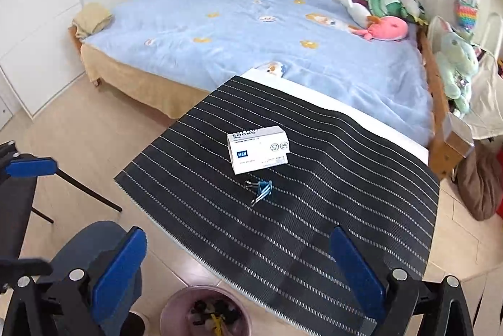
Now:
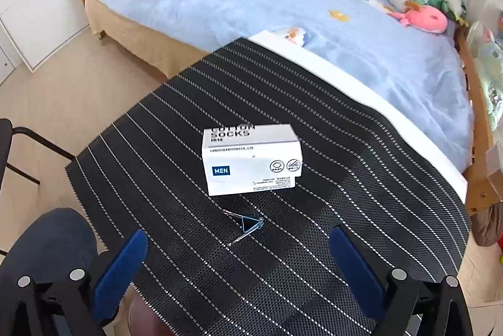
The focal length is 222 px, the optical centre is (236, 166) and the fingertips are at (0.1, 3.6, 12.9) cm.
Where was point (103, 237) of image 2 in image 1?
[160, 220]
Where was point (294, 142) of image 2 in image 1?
[283, 133]
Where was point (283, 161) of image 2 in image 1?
[277, 144]
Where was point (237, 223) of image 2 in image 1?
[255, 193]
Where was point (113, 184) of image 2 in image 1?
[161, 182]
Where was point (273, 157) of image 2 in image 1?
[271, 142]
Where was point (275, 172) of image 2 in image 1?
[274, 151]
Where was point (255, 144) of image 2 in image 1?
[260, 136]
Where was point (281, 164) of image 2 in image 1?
[277, 146]
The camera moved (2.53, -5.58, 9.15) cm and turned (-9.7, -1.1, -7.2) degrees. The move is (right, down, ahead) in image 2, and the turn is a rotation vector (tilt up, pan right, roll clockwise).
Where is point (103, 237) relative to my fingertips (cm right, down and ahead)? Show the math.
Same point in image 1: (160, 220)
Lens distortion: too large to triangulate
Depth by eye ~ 16.7 cm
Right of the camera ~ -12.0 cm
Down from the camera ~ 6.4 cm
Offset = (right, down, depth) - fingertips = (-12.0, 6.4, 16.7) - (0.1, 3.6, 12.9) = (-12.1, 2.8, 3.8) cm
Between the fingers? no
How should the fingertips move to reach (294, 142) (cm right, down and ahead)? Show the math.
Same point in image 1: (283, 133)
Lens distortion: small
Without the rotation = (283, 133) rotated by (9.7, 1.1, 7.2) degrees = (296, 100)
Shift in y = 100 - 142 = -42 px
Pixels from centre = 100 - 166 = -66 px
Depth = (focal length * move down - pixels from centre * move ahead) / shift = (222 * (-5.58) - (-66) * 9.15) / (-42) = (-1238.76 - (-603.9)) / (-42) = -634.86 / (-42) = 15.1 cm
Right of the camera = (x - centre x) * depth / focal length = (294 - 236) * 15.1 / 222 = 3.9 cm
Down from the camera = (y - centre y) * depth / focal length = (142 - 166) * 15.1 / 222 = -1.6 cm
Offset = (right, down, depth) - fingertips = (3.9, -1.6, 15.1) - (0.1, 3.6, 12.9) = (3.8, -5.2, 2.2) cm
Between the fingers? no
